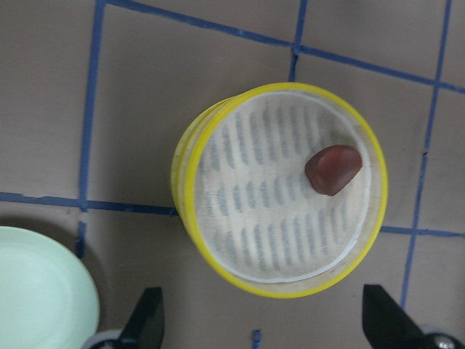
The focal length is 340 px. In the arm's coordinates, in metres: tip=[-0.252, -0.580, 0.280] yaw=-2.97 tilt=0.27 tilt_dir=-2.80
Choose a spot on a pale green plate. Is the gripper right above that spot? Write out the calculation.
Pale green plate: pixel (49, 299)
Where the gripper would land: (197, 219)
Offset right in the picture ≈ -0.168 m
Offset up in the picture ≈ -0.101 m
Picture right, in the arm's axes = (cos(yaw), sin(yaw)) = (cos(-2.97), sin(-2.97)) = (-0.985, -0.171)
Picture up, in the arm's axes = (-sin(yaw), cos(yaw)) = (0.171, -0.985)
Move = offset right × picture right + offset up × picture up = -0.168 × (-0.985, -0.171) + (-0.101) × (0.171, -0.985) = (0.148, 0.128) m
Target = tip + move = (-0.252, -0.580) + (0.148, 0.128) = (-0.104, -0.452) m
Length of the move = √(0.148² + 0.128²) = 0.196 m
Lined up (within 0.02 m)? 0.196 ≥ 0.02, so no
